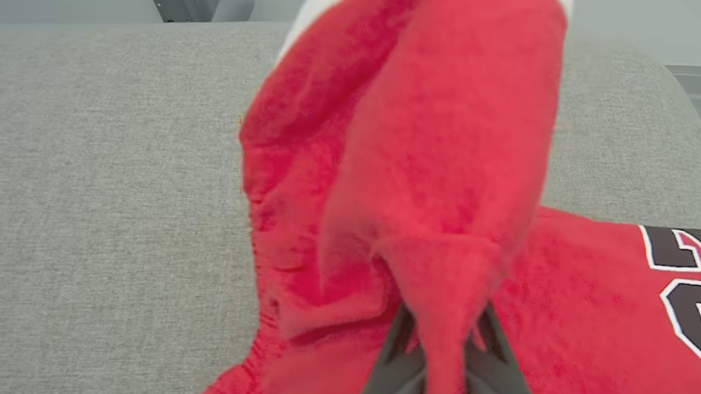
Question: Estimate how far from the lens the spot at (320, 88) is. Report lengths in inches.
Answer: 4.9 in.

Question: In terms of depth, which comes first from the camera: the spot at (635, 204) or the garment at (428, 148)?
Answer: The garment at (428, 148).

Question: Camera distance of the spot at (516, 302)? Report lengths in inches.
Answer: 7.9 in.

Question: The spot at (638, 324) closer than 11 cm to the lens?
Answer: No.

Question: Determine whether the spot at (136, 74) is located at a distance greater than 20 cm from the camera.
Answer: Yes.

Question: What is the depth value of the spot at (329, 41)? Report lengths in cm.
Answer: 11.6 cm.

